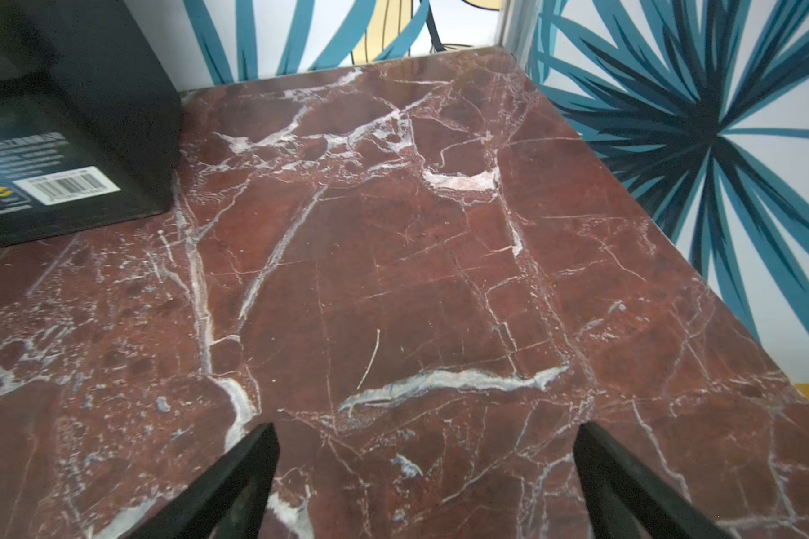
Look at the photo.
Prompt: Can you tell me the distance from the gripper's fingers to the white label at pixel (x=76, y=184)? Round it.
Response: The fingertips are 25 centimeters from the white label at pixel (x=76, y=184).

